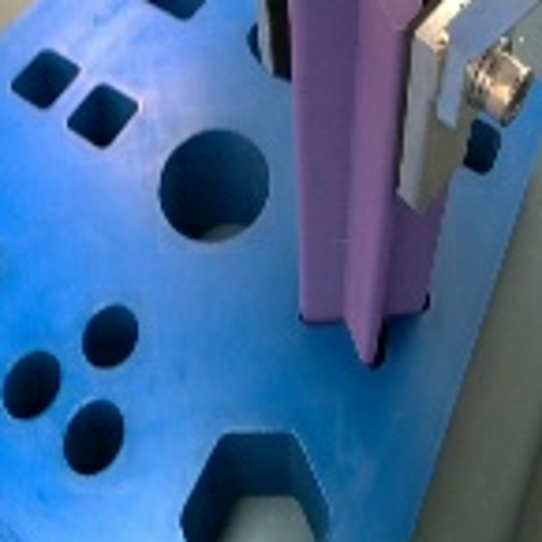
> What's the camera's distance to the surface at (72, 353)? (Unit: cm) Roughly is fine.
20 cm
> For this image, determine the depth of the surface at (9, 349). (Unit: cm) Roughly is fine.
20 cm
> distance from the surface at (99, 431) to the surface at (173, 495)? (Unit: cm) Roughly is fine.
4 cm
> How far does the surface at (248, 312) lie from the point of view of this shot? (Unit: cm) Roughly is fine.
20 cm
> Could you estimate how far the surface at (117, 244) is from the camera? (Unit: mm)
219 mm
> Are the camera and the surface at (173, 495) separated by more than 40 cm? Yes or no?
no
